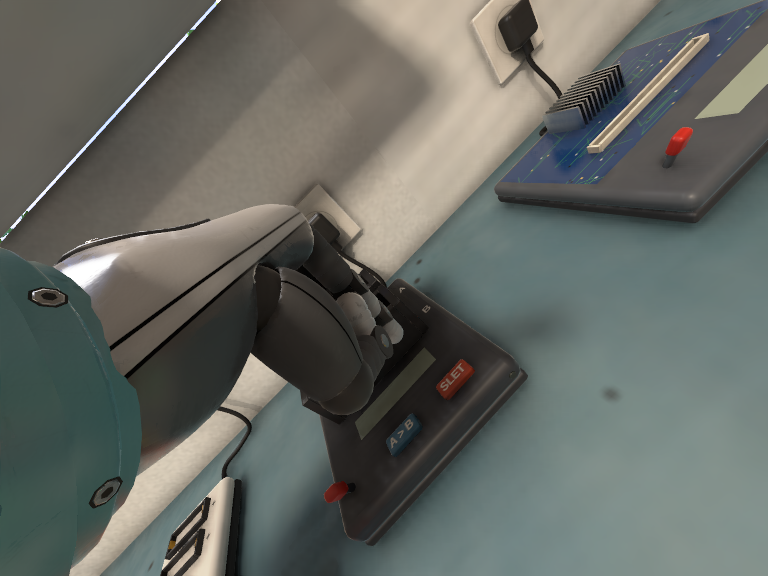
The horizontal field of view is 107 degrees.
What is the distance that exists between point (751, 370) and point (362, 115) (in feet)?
1.30

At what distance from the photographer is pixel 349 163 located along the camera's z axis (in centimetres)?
37.1

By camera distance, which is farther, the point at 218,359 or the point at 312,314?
the point at 312,314

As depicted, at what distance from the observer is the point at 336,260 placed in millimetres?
142

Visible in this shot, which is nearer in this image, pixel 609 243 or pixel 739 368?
pixel 739 368

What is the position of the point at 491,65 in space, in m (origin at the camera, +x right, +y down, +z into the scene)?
(0.144, -0.297, 0.379)

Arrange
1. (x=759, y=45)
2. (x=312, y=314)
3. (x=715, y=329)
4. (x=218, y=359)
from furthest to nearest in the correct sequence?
(x=759, y=45) > (x=715, y=329) > (x=312, y=314) > (x=218, y=359)

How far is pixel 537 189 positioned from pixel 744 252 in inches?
6.25

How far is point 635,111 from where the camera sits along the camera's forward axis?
0.26 m

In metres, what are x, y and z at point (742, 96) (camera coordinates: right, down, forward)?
(0.258, -0.138, 0.204)

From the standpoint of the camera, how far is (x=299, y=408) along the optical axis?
386 millimetres

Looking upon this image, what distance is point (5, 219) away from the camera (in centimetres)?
26.9

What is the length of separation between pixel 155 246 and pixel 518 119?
0.51 m

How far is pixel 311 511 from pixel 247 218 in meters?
0.29

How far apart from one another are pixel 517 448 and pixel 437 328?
0.10 meters

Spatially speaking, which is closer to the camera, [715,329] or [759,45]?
[715,329]

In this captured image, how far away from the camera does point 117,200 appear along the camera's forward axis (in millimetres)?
308

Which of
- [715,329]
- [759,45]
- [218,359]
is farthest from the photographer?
[759,45]

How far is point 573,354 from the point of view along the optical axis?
0.657ft

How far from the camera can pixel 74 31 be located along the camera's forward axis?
0.601ft

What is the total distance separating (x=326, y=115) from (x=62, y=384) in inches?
14.89

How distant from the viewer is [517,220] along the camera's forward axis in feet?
1.08

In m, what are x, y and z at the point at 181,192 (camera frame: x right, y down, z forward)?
(-0.232, -0.109, 0.324)
